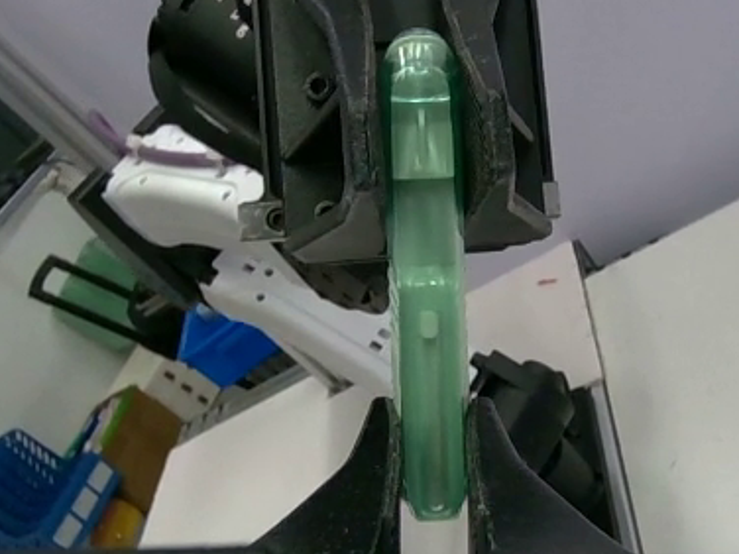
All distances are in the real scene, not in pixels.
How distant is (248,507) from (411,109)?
779 millimetres

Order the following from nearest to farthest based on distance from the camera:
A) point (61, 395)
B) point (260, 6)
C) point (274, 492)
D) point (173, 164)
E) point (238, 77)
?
point (260, 6) < point (238, 77) < point (173, 164) < point (274, 492) < point (61, 395)

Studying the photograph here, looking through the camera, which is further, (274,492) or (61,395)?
(61,395)

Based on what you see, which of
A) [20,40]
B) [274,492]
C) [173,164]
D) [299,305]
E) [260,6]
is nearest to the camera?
[260,6]

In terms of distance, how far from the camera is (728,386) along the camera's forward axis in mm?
548

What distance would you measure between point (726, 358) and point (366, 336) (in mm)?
283

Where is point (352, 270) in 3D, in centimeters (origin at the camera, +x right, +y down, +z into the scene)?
(-0.7, -0.3, 33.1)

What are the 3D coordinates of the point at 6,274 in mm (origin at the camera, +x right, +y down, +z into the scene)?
(-1257, -8, 2822)

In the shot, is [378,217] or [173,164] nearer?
[378,217]

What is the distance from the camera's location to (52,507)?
2302mm

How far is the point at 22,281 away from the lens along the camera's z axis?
285.4cm

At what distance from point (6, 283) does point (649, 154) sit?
2593 mm

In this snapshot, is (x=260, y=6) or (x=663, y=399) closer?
(x=260, y=6)

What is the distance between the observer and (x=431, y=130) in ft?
0.391

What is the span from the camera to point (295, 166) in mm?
185

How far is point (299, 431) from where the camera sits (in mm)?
870

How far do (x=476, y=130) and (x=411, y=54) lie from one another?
1.5 cm

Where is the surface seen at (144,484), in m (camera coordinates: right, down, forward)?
(-0.708, 0.657, 2.502)

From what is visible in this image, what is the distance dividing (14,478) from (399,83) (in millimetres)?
2526

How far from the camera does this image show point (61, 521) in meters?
2.246

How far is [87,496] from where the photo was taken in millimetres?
2343

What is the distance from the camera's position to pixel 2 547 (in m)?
2.213

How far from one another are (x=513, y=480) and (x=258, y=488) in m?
0.789
